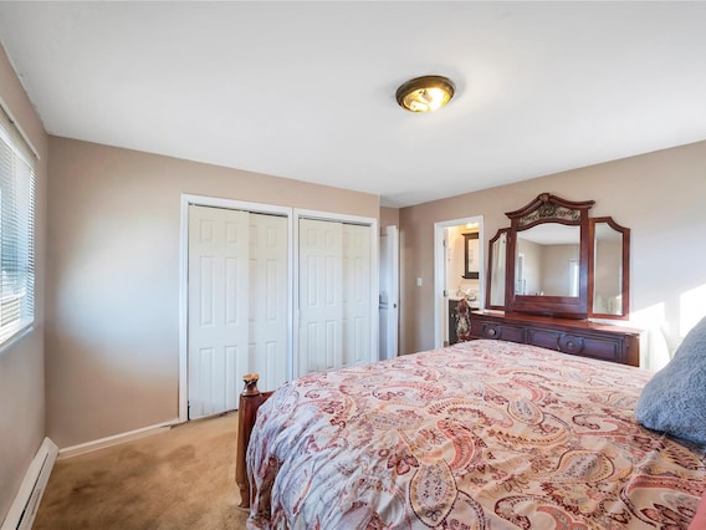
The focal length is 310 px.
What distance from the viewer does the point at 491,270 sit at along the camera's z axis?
3.63 meters

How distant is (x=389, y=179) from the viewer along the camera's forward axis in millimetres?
3379

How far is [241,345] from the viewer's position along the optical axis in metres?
2.94

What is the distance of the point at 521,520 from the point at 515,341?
2621 millimetres

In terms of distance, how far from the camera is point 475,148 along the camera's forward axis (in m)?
2.54

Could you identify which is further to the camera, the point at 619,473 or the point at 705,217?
the point at 705,217

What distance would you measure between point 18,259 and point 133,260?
89cm

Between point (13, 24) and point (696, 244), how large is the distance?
165 inches

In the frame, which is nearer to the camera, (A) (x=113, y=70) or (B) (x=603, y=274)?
(A) (x=113, y=70)

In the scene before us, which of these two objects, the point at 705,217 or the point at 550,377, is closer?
the point at 550,377

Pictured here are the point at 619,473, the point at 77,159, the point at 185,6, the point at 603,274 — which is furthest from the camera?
the point at 603,274

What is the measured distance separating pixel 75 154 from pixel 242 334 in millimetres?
1922

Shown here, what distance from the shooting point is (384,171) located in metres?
3.09

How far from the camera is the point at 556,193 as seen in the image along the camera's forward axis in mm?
3195

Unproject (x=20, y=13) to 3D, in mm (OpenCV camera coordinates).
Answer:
(-1294, -978, 1153)

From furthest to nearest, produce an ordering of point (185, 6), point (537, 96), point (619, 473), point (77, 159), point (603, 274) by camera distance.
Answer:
point (603, 274) → point (77, 159) → point (537, 96) → point (185, 6) → point (619, 473)

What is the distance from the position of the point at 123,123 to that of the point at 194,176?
72cm

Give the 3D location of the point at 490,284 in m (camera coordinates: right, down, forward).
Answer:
(1.53, 0.22, 3.64)

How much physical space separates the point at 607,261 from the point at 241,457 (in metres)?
3.26

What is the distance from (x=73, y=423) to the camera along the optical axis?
2177 mm

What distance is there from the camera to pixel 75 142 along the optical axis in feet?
7.29

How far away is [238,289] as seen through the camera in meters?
2.92

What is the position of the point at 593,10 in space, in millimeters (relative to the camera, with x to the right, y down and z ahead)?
(899, -957, 1235)
